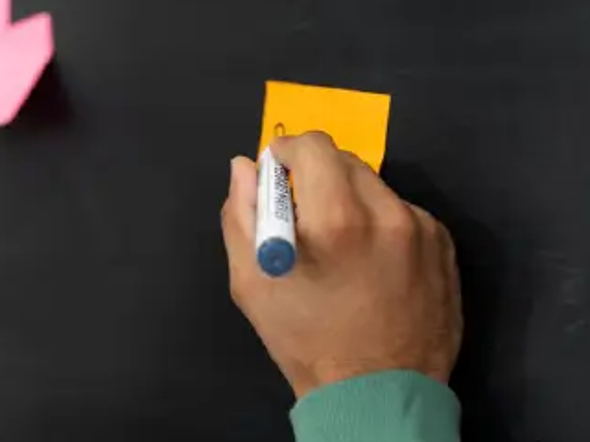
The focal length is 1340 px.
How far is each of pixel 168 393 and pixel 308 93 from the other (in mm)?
214

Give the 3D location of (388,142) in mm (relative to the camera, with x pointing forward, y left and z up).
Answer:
(738, -50, 43)

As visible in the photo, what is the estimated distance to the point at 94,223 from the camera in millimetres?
878

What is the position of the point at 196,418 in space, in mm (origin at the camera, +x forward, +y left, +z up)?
(829, 61, -121)

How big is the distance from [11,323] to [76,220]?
11 centimetres

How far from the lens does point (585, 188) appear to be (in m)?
0.67

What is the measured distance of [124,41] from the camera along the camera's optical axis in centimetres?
86

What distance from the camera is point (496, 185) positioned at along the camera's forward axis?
2.30 ft

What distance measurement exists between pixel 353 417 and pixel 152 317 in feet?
0.72

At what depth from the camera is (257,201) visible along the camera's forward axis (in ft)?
2.32

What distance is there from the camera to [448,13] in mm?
713

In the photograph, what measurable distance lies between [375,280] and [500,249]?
0.07 m

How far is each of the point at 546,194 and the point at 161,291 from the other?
27cm

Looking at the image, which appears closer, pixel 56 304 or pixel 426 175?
pixel 426 175

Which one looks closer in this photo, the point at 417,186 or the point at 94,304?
the point at 417,186

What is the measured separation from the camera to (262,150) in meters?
0.76

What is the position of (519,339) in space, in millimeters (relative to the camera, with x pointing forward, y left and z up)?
(695, -111, -59)

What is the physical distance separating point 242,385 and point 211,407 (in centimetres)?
3

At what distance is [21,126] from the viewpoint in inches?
36.6

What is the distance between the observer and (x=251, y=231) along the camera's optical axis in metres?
0.73

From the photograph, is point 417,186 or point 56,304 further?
point 56,304
